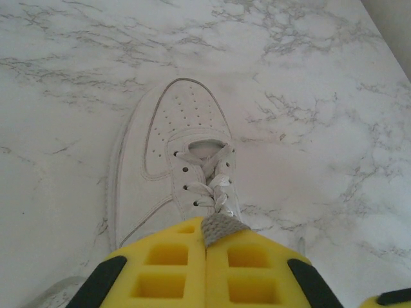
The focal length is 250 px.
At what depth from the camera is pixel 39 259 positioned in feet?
0.570

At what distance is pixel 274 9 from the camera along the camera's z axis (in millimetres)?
412

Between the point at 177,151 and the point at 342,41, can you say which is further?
the point at 342,41

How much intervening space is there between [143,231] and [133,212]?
16 mm

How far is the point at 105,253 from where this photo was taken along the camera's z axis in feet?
0.629

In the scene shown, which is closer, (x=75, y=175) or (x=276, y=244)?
(x=276, y=244)

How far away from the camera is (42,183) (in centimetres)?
19.1

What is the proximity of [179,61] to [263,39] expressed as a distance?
0.510 ft

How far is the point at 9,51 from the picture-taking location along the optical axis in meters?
0.215

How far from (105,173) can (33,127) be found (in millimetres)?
67

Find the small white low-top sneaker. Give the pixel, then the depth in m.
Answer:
(170, 160), 0.176 m

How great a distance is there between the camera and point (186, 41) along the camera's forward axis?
1.000 feet

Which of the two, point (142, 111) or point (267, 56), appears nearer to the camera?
point (142, 111)

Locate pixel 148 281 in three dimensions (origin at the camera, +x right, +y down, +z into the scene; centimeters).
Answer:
(-1.4, 3.1, 6.1)

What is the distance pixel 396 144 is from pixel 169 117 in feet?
1.357

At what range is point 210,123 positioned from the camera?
0.197m

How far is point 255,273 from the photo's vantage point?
60mm

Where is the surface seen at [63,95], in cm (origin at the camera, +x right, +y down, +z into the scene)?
(-12.6, -5.2, 22.1)
